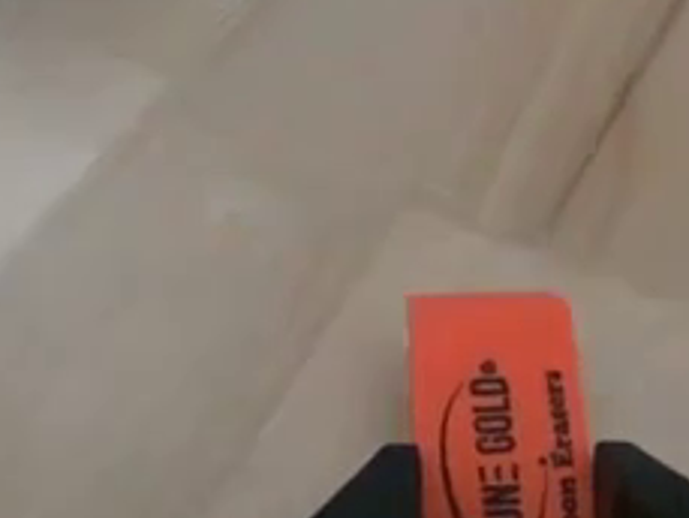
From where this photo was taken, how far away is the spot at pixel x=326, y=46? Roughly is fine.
The depth is 167 mm.
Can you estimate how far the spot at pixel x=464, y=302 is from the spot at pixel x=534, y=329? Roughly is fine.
About 9 mm, straight-line.
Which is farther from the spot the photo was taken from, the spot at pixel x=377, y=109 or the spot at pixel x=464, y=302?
It would be the spot at pixel x=377, y=109.
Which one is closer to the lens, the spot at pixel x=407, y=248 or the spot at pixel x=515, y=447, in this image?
The spot at pixel x=515, y=447, it seems.
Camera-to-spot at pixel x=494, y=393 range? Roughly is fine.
108 mm.
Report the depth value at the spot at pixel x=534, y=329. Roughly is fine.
I'd estimate 112 mm.
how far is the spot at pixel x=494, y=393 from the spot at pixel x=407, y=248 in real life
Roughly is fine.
It's about 39 mm.
